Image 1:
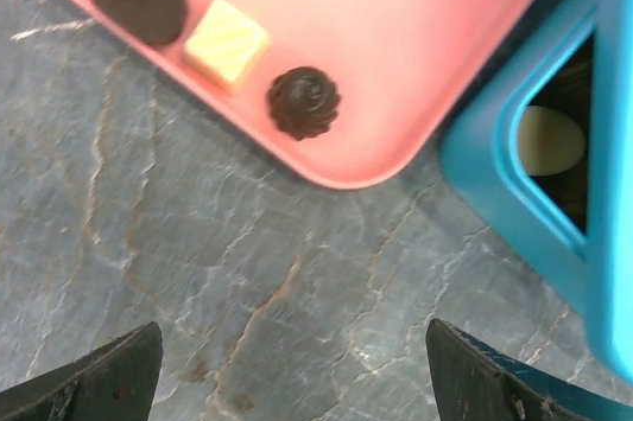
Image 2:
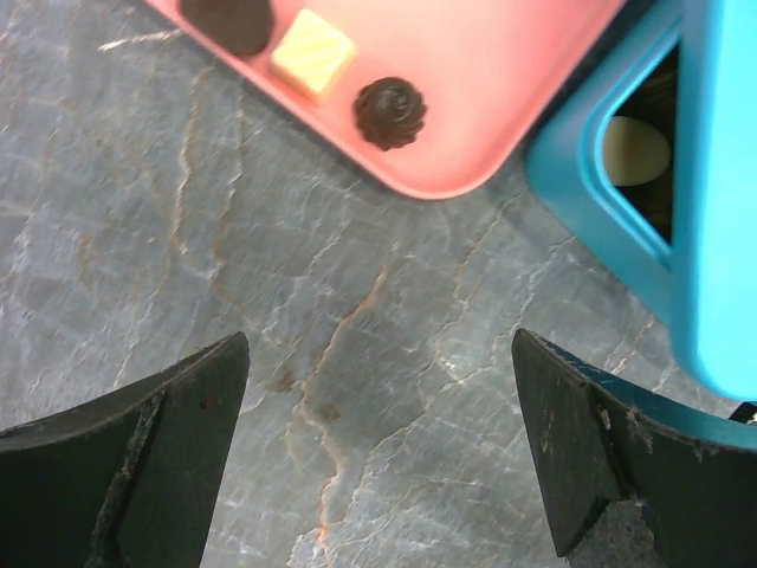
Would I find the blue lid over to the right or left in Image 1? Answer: Right.
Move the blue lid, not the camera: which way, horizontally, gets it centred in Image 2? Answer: Left.
